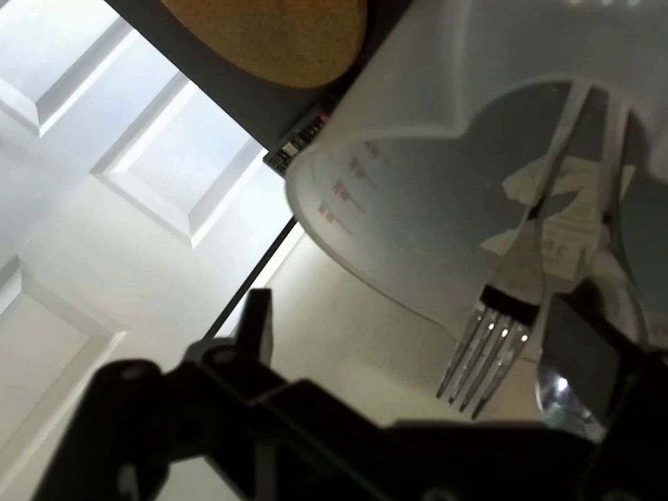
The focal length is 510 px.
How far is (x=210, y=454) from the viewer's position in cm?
11.4

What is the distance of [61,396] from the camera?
2.650 ft

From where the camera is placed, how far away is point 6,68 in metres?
0.841

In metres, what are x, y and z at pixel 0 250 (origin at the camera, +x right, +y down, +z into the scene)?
(-0.547, -0.001, 0.810)

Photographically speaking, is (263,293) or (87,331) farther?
(87,331)

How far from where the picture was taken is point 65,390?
2.659ft

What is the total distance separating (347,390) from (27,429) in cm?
51.4

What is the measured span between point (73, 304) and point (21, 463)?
0.257 meters

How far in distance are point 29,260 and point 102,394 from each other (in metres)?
0.857

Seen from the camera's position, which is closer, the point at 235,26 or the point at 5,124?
the point at 235,26

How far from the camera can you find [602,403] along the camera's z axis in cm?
13.2

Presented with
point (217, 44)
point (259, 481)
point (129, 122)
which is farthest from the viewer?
point (129, 122)

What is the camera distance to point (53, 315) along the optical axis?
822mm

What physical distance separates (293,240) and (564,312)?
0.739m

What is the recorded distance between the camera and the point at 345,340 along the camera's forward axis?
2.747 feet

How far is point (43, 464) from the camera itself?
78.6 cm

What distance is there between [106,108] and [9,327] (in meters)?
0.402

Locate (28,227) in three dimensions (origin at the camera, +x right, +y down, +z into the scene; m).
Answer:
(-0.509, -0.038, 0.826)

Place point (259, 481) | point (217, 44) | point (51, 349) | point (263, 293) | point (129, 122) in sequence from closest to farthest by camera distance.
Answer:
point (259, 481), point (263, 293), point (217, 44), point (51, 349), point (129, 122)

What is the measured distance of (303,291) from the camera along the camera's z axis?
83.6 centimetres

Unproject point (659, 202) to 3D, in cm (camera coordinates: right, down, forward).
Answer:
(11.2, -1.7, 18.3)

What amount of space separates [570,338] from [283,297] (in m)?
0.699
